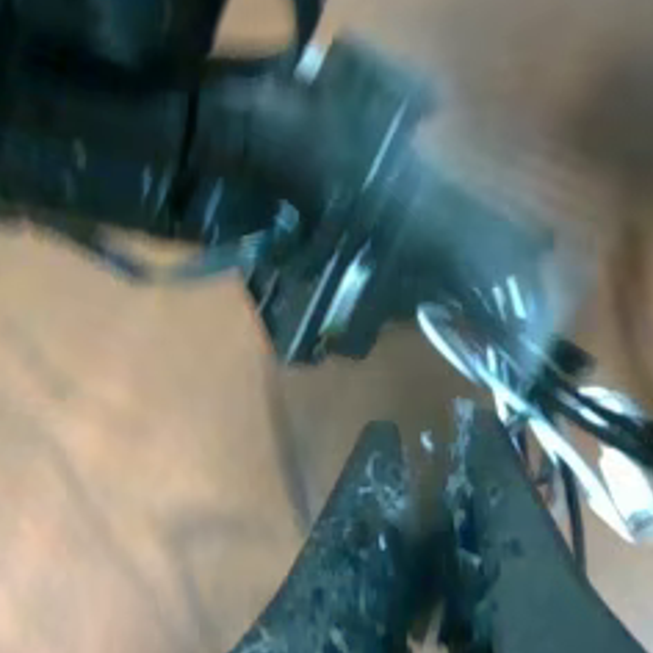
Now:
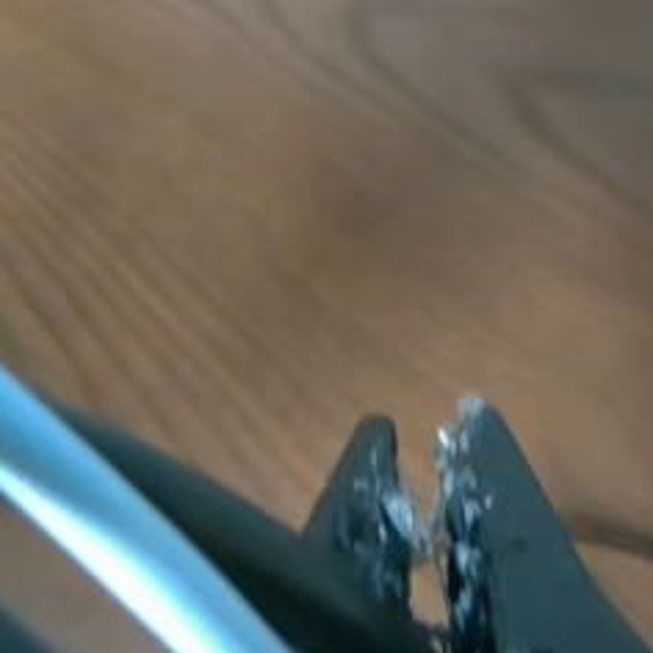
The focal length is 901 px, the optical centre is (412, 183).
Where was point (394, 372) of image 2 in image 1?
out of view
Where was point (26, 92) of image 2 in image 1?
hidden
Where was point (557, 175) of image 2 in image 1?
out of view
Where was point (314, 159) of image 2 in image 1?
[632, 35]
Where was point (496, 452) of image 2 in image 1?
on the gripper
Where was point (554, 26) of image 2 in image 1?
out of view
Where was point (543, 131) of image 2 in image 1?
out of view
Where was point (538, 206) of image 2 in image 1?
out of view
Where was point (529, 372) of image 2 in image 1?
out of view
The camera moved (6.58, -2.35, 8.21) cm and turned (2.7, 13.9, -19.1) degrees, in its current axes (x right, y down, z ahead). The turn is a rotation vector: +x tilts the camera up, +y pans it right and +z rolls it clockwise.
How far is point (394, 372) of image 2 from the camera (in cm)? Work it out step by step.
Same point in image 1: out of view, so can't triangulate
Depth ≈ 36.1 cm
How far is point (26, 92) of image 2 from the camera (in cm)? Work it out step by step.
Same point in image 1: hidden, so can't triangulate
Depth ≈ 53.4 cm
